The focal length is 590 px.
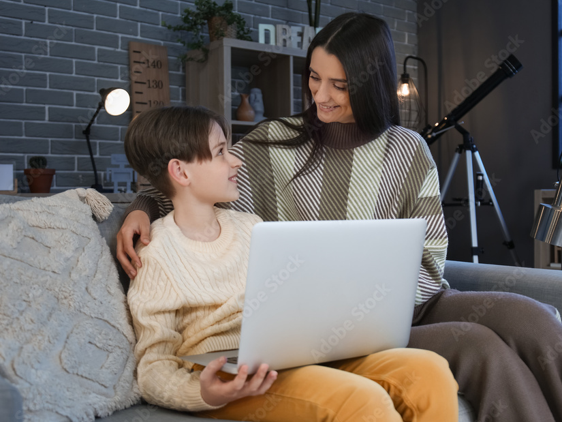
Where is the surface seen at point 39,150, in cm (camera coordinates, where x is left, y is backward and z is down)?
(123, -301, -31)

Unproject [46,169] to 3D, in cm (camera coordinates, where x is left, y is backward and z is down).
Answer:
(112, -284, -20)

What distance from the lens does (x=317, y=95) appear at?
1509mm

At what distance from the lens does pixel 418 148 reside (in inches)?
60.2

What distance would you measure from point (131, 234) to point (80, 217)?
11 cm

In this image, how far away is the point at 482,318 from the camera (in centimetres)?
127

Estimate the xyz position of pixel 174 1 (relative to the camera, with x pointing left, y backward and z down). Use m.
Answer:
(0.61, -3.38, -1.20)

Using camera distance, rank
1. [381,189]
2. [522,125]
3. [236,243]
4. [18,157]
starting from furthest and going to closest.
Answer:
[522,125]
[18,157]
[381,189]
[236,243]

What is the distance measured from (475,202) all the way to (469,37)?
1.26 m

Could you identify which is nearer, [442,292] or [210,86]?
[442,292]

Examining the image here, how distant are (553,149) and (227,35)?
2.03m

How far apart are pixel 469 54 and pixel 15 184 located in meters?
2.95

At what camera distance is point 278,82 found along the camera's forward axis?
3.50 meters

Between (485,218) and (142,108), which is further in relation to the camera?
(485,218)

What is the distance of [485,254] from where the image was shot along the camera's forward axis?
3876 mm

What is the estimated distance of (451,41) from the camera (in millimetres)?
4105

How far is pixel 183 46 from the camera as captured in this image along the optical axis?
3.43 meters

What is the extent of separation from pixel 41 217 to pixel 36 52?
2.16m

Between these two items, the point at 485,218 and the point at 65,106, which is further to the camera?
the point at 485,218

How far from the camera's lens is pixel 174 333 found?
3.64 ft

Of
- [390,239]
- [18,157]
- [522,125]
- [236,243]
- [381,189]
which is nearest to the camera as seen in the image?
[390,239]

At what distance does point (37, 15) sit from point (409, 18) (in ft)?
8.59

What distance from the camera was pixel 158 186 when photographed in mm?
1303
